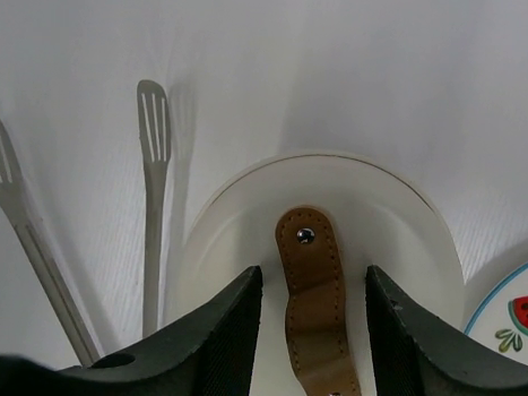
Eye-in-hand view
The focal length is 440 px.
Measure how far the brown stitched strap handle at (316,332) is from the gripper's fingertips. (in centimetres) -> 2 cm
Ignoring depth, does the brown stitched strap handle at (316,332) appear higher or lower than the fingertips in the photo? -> lower
